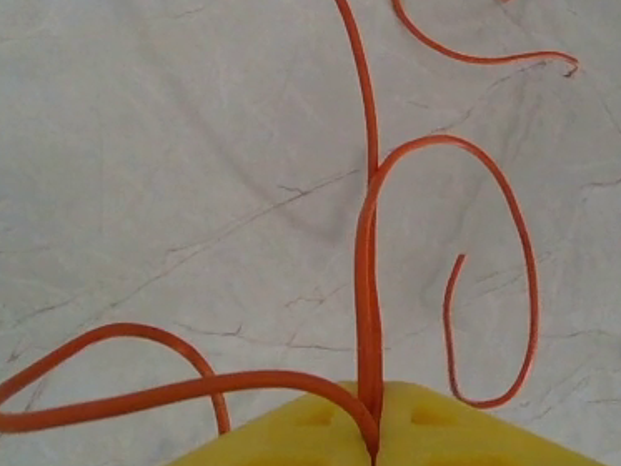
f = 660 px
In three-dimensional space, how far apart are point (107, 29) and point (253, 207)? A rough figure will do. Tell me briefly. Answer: Approximately 55 mm.
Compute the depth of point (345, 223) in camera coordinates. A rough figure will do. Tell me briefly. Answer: Depth: 179 mm.
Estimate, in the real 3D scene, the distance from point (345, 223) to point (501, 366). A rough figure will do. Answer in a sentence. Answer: My estimate is 71 mm.
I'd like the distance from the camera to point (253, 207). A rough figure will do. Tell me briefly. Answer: Around 168 mm.
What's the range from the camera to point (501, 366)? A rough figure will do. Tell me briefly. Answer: Maybe 204 mm.
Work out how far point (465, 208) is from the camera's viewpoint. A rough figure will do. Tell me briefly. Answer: 195 mm or so.
